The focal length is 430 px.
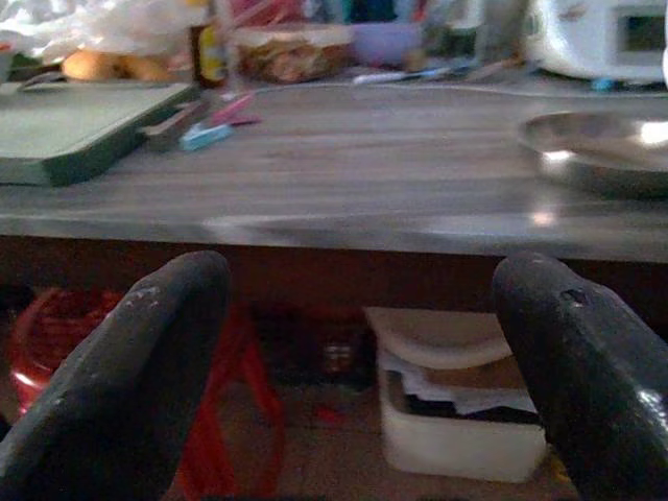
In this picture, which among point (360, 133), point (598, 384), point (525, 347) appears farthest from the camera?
point (360, 133)

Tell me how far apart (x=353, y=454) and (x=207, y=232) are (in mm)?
755

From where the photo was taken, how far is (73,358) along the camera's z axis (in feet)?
0.20

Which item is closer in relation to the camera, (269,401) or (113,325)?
(113,325)

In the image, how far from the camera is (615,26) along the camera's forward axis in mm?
542

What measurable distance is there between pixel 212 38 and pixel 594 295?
0.62 m

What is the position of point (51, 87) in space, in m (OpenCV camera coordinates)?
(-0.356, -0.205, 0.525)

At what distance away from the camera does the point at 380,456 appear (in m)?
0.88

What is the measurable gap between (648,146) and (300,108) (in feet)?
1.13

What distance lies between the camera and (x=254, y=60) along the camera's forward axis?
1.996 feet

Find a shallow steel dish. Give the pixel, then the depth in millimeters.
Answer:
[600, 151], 325 millimeters

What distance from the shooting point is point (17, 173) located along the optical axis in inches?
12.35

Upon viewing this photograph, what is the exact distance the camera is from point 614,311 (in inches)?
2.65

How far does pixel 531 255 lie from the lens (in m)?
0.10

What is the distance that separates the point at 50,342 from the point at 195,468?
25.4cm

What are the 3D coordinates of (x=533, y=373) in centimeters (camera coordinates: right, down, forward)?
(3.7, 2.3, 8.0)

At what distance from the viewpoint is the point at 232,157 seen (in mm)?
362

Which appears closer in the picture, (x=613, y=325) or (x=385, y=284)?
(x=613, y=325)
